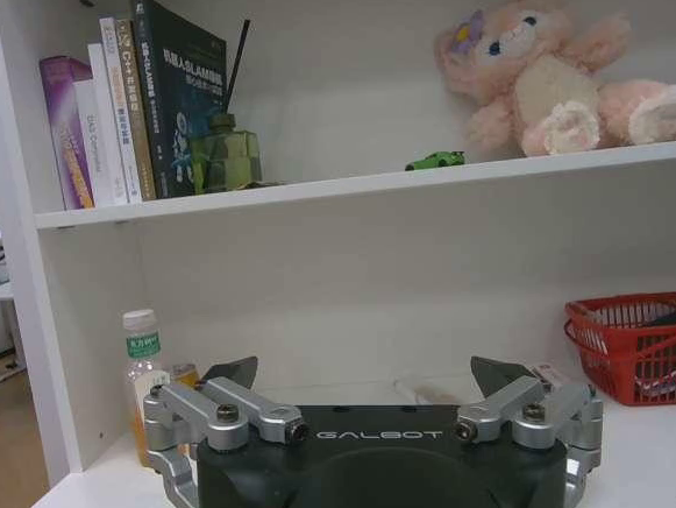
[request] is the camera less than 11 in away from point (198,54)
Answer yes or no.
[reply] no
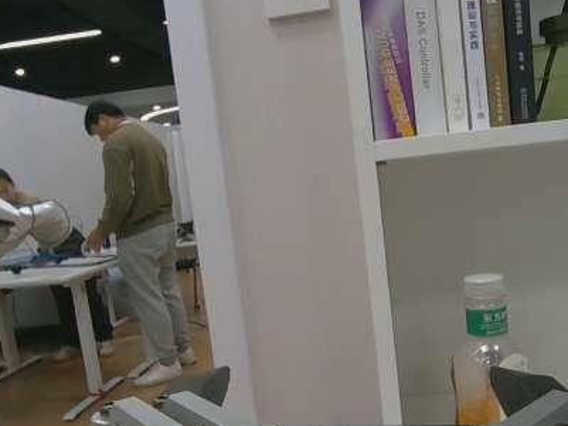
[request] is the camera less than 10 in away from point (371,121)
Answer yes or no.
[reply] no
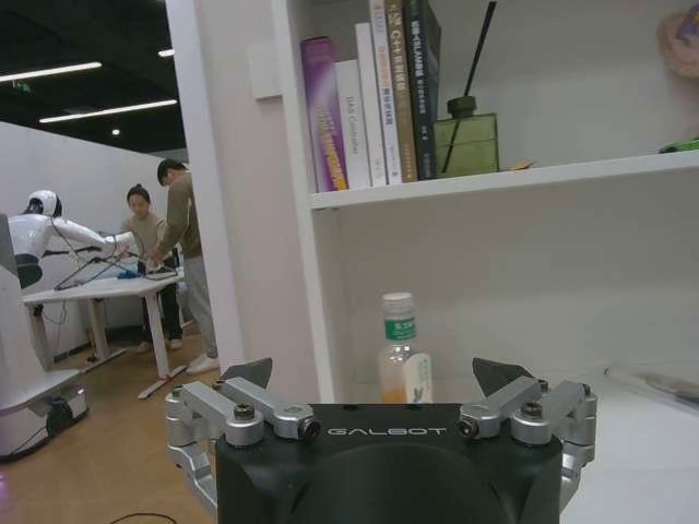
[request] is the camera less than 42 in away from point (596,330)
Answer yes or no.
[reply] yes
